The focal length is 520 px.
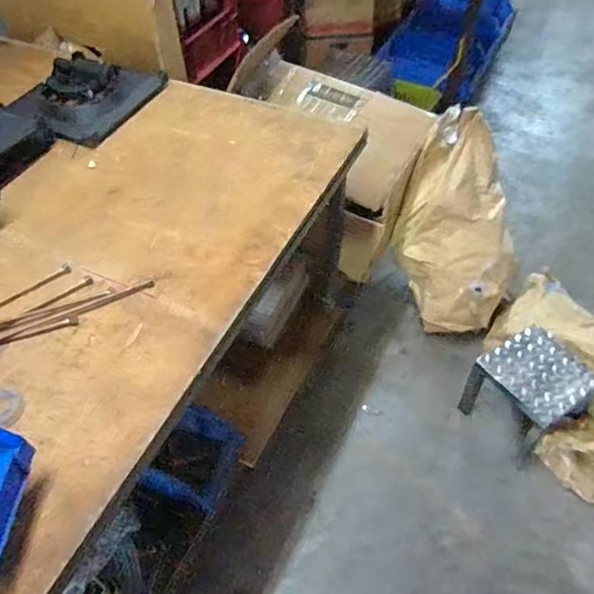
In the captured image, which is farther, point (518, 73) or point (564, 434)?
point (518, 73)

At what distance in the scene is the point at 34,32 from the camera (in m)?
1.286

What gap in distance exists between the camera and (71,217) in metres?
0.918

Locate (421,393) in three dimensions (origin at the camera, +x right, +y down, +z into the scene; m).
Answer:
(0.364, 0.281, 1.575)

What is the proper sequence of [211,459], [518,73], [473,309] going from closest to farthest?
[211,459]
[473,309]
[518,73]

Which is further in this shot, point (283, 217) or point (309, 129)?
point (309, 129)

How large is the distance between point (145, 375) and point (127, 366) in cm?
3.5

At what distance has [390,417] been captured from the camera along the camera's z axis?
1.537 metres

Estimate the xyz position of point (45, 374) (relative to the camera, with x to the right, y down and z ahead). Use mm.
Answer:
(-366, 113, 735)

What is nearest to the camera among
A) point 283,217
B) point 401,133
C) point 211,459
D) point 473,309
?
point 283,217

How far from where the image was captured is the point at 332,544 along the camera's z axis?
1.380 m

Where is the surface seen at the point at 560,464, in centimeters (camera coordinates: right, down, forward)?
(70.6, 44.9, 147.7)

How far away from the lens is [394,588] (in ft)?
4.382

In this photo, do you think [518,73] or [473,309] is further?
[518,73]

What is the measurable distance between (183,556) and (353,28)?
1908mm

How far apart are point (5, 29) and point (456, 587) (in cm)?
179.5

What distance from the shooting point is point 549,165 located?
2.253 m

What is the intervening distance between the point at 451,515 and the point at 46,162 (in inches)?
51.78

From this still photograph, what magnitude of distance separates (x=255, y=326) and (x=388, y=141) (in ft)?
2.038

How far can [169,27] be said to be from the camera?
1.169 m

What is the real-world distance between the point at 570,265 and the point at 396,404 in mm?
848

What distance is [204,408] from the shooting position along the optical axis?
1294 millimetres

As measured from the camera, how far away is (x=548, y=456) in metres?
1.490
